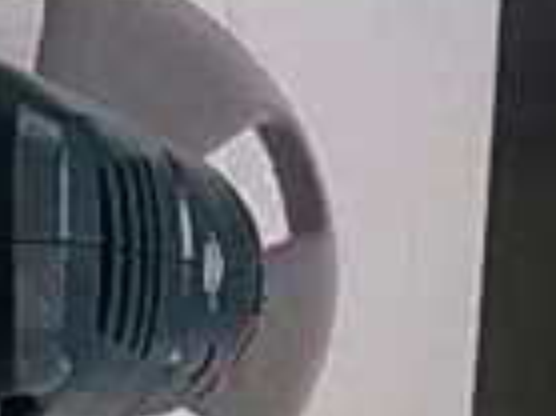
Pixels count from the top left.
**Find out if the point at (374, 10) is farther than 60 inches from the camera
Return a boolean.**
false

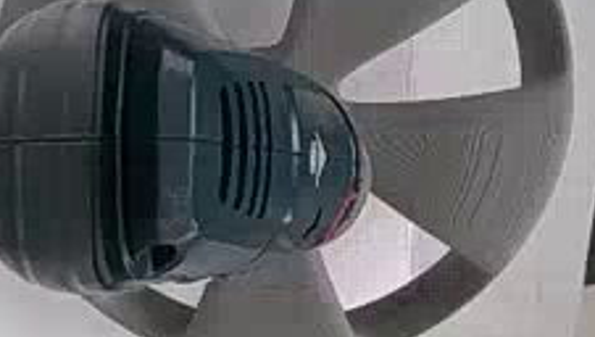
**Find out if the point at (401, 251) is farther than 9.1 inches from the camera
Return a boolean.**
true

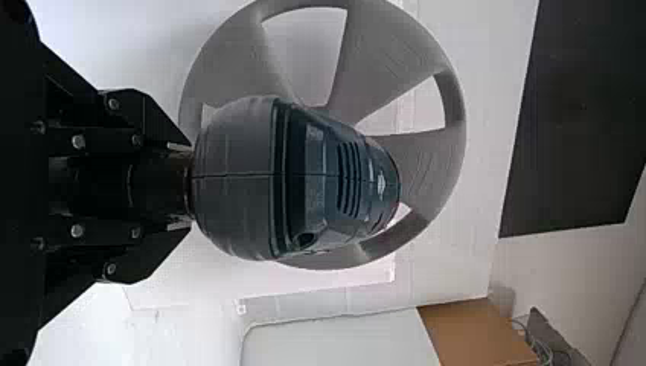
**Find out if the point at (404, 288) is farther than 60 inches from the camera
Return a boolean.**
false

